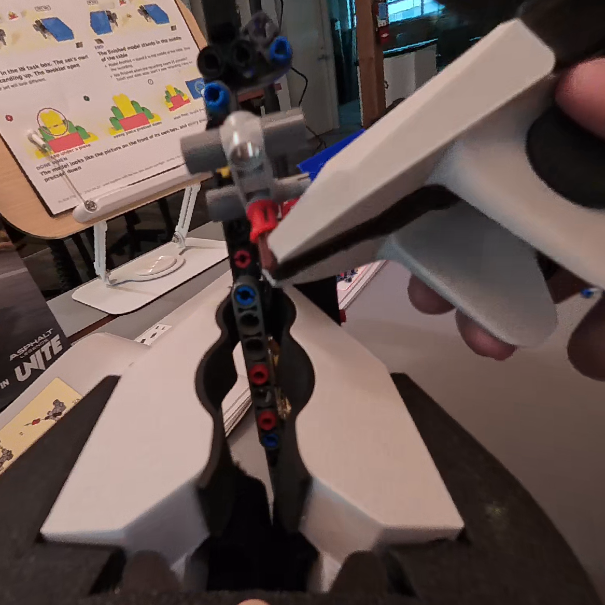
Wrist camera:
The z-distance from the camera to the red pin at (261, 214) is 97 millimetres.
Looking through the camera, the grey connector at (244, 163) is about 92 millimetres away.
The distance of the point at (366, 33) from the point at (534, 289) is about 4671 millimetres.
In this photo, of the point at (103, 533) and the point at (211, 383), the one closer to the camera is the point at (103, 533).
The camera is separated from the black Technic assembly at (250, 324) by 116 millimetres.
